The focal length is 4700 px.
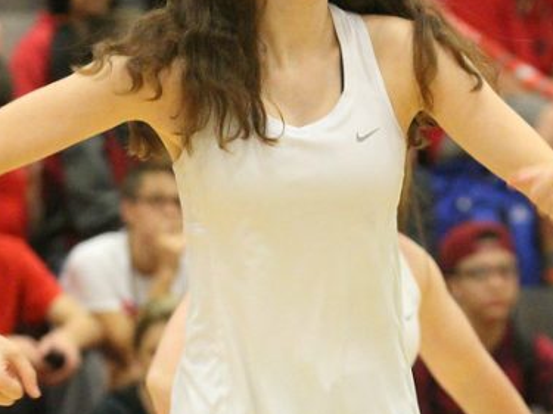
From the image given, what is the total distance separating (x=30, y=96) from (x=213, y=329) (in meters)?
0.43

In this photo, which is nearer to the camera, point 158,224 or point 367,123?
point 367,123

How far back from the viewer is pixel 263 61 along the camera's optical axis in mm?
6837

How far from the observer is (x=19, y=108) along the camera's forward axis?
22.1 feet

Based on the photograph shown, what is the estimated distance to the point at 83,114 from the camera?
6706 millimetres

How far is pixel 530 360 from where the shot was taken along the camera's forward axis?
46.8ft

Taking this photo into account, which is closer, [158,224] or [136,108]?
[136,108]

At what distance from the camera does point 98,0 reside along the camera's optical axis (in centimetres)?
1716

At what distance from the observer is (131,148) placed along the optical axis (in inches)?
278

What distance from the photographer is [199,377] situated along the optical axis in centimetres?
681

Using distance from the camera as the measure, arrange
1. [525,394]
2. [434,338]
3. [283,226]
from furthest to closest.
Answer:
[525,394], [434,338], [283,226]

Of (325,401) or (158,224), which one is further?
(158,224)

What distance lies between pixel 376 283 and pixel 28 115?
555 mm

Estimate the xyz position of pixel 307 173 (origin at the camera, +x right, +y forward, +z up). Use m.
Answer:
(0.04, 6.63, 0.05)

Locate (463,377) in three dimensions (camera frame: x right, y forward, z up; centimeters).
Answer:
(31, 781, -28)

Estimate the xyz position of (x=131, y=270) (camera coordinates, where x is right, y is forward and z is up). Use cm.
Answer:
(-45, 1467, -20)

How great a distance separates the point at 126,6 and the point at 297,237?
11.5m

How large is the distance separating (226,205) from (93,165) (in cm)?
915

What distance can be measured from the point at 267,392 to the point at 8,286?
24.6 feet

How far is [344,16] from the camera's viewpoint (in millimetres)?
7023

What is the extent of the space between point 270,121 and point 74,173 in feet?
29.7

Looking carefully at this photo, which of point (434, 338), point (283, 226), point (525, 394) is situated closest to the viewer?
point (283, 226)

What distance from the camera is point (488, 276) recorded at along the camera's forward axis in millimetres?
14037
